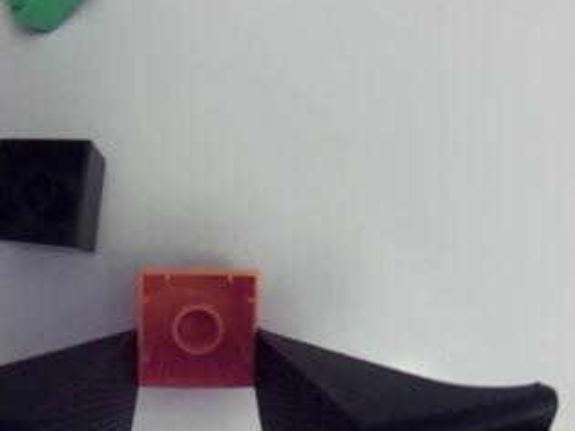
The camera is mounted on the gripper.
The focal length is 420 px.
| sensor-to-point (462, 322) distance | 14.1 cm. |
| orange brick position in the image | (196, 329) |
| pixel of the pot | Pot not found. |
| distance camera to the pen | Can't see any pen. |
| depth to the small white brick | Not in the image. |
